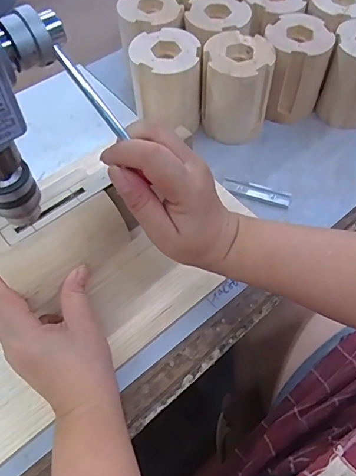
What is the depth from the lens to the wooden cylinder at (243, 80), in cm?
49.9
